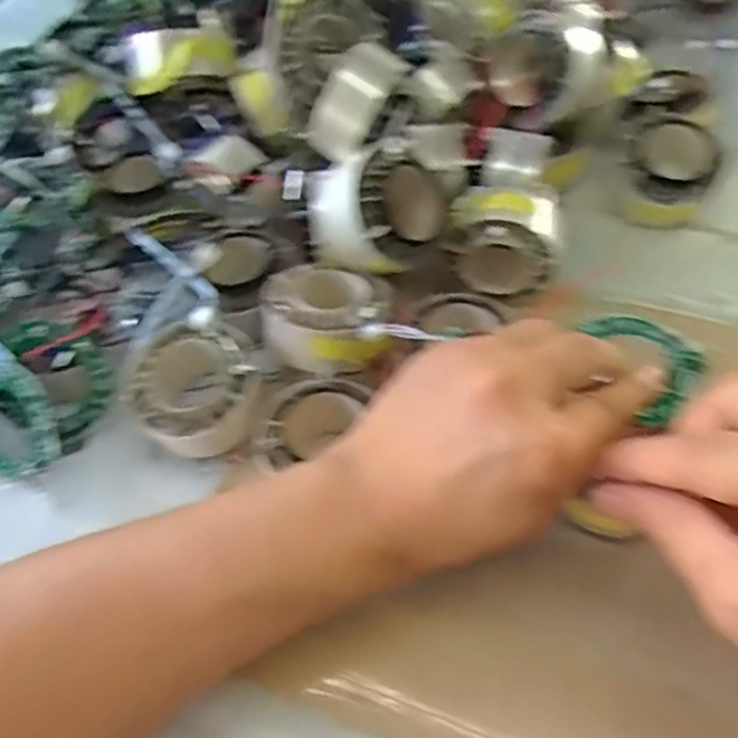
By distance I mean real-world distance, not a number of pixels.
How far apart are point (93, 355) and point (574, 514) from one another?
264 mm

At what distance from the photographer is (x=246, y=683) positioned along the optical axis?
310 millimetres

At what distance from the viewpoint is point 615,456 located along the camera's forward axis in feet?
0.864

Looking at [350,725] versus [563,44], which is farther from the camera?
[563,44]

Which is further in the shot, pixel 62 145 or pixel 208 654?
pixel 62 145

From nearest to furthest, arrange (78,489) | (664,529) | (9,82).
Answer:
1. (664,529)
2. (78,489)
3. (9,82)

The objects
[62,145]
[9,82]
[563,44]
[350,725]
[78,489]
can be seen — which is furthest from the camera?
[9,82]

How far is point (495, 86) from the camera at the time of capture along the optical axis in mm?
457

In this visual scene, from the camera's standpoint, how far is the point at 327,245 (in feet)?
1.304

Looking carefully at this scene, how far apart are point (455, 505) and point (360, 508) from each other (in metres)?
0.037

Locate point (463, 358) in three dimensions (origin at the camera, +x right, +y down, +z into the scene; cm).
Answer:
(3.8, -0.4, 28.7)

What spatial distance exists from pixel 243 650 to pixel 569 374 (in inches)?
6.69

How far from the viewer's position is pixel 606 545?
339 mm

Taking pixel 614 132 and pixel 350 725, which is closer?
pixel 350 725

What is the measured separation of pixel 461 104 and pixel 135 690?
0.372 m

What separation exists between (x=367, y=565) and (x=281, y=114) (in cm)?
30.7

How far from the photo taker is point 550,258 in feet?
1.303

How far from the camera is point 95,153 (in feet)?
1.607

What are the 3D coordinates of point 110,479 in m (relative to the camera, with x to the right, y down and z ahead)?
(-0.135, 0.057, 0.374)

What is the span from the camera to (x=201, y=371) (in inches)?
14.91

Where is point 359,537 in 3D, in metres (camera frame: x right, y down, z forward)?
(-0.004, 0.065, 0.278)

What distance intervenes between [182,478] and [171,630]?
0.397ft

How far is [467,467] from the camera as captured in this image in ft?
0.870
